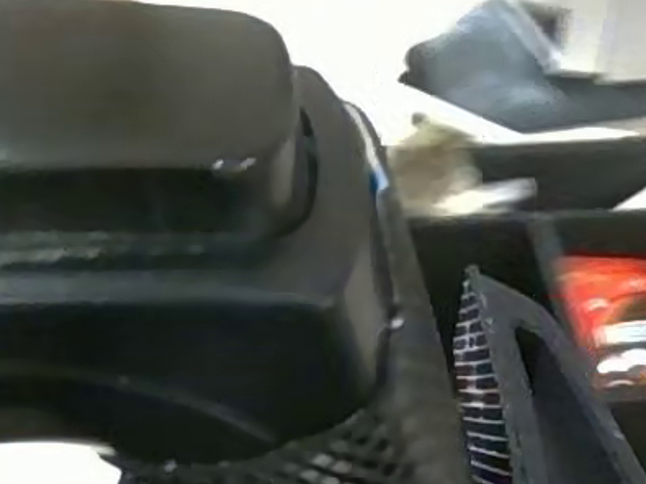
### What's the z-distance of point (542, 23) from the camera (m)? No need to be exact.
0.64 meters.

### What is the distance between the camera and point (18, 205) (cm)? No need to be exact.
Roughly 6 centimeters from the viewpoint.

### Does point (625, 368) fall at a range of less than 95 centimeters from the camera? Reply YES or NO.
YES

